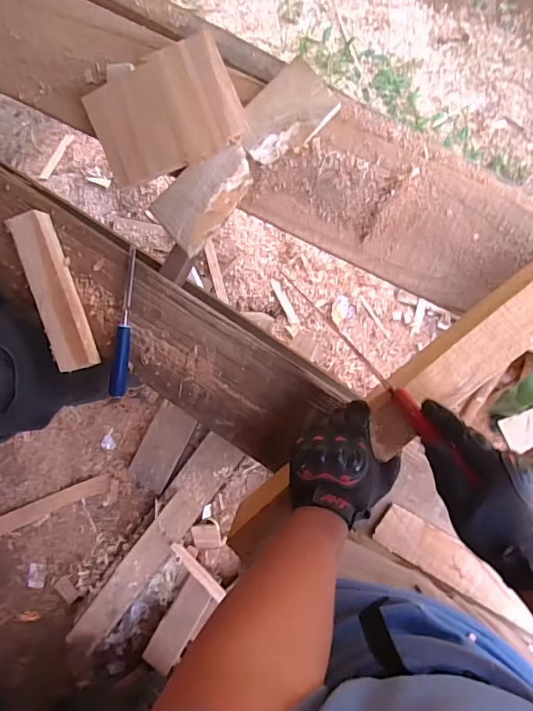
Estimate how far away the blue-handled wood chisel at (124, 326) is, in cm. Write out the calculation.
Endpoints: (135, 247), (116, 398)
Physical size ≈ 23.0 cm
Apparent size = √((135 - 116)² + (398 - 247)²) = 152 px
Focal length ≈ 460 px
Depth = focal length × physical size / apparent size = 460 × 23.0 / 152 = 69.6 cm
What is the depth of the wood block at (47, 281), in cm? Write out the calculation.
Endpoints: (25, 211), (81, 369)
Physical size ≈ 24.9 cm
Apparent size = √((81 - 25)² + (369 - 211)²) = 168 px
Depth = focal length × physical size / apparent size = 460 × 24.9 / 168 = 68.2 cm
